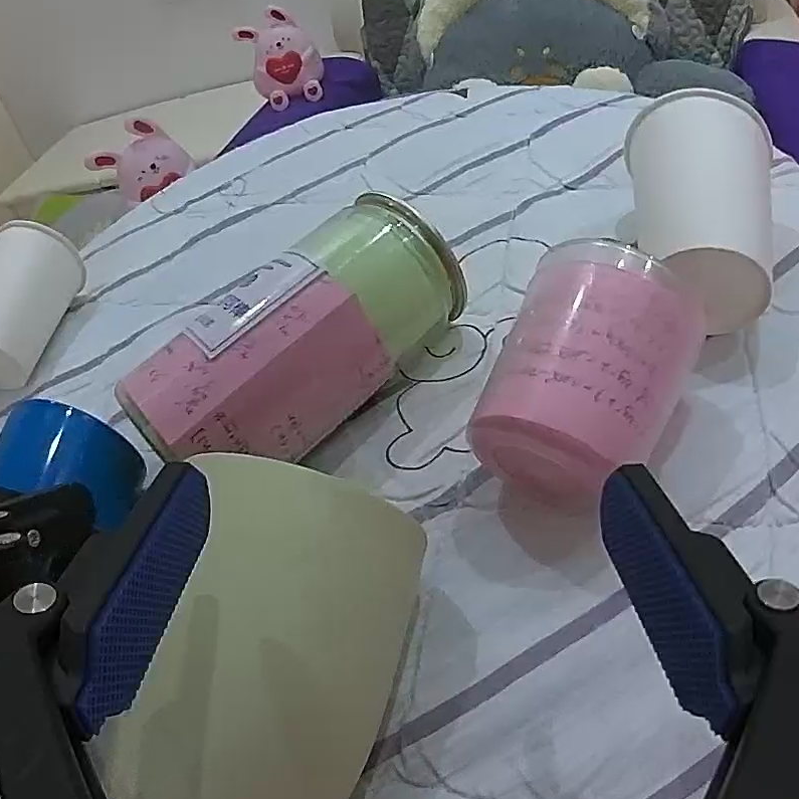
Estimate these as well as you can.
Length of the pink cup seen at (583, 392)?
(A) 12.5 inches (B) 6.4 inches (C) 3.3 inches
C
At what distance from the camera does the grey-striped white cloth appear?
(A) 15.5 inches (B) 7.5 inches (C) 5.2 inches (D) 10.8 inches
C
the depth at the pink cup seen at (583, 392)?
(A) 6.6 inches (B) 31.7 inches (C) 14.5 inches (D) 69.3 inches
A
